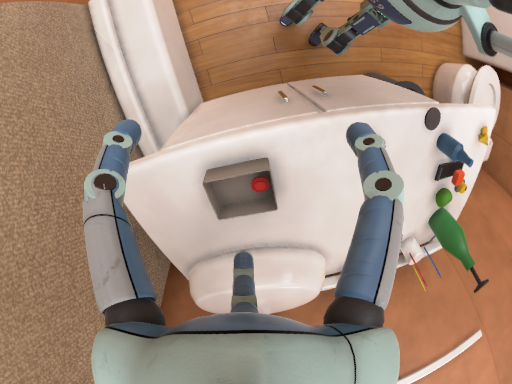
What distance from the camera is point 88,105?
1.691 ft

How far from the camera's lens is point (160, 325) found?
0.130 ft

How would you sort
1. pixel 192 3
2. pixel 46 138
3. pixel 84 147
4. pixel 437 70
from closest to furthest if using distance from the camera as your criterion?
1. pixel 46 138
2. pixel 84 147
3. pixel 192 3
4. pixel 437 70

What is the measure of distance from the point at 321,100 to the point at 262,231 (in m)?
0.443

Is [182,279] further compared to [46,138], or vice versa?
[182,279]

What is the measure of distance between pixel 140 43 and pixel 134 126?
852mm

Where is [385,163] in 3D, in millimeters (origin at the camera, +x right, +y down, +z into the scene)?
(57, -13, 76)

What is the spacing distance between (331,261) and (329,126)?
1.711ft

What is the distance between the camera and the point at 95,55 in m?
0.513

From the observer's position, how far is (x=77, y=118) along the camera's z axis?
1.529ft

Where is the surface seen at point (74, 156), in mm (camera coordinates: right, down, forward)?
(-576, -113, 456)

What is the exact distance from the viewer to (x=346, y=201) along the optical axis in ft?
1.689

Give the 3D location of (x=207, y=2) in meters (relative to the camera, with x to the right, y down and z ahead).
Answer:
(-0.265, -1.037, 0.745)

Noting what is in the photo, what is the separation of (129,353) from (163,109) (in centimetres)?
92.9

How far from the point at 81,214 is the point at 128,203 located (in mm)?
189

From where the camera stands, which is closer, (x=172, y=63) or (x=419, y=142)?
(x=419, y=142)

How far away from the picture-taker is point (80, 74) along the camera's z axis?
453 mm

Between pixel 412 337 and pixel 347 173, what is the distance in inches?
30.63

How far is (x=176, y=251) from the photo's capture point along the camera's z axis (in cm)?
62.1

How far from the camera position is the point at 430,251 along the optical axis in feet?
2.181

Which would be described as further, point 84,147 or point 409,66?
point 409,66

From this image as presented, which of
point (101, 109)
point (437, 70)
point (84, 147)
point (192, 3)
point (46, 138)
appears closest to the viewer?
point (46, 138)

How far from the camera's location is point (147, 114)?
781mm
